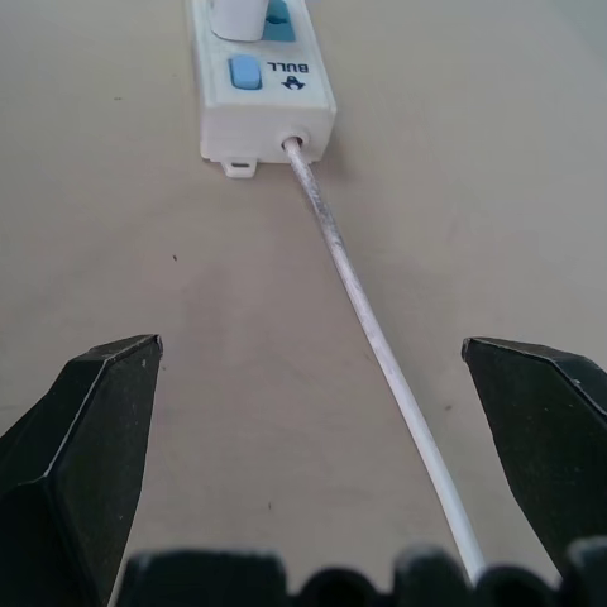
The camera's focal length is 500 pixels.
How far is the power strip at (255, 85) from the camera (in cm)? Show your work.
True size ≈ 5.9 cm
Opposite edges: (199, 90), (326, 79)
Size in the image = √((326 − 199)² + (90 − 79)²) = 127 px
Depth = focal length × true size ÷ size in the image = 500 × 5.9 ÷ 127 = 23.2 cm
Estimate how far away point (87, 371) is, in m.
0.074
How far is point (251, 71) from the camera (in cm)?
21.2
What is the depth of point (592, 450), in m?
0.067
